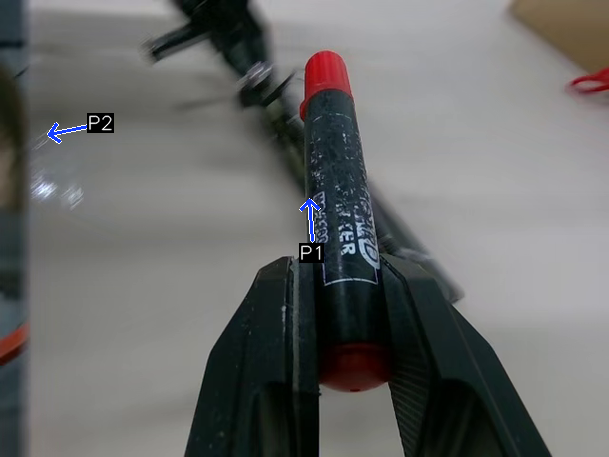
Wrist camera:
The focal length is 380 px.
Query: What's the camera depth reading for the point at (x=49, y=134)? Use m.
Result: That's 0.271 m.
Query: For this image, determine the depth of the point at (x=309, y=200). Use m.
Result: Looks like 0.103 m.
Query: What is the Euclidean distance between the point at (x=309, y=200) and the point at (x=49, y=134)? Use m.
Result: approx 0.258 m
